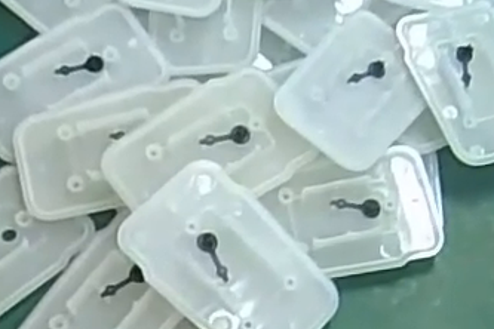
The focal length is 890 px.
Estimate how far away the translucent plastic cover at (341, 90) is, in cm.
32.4
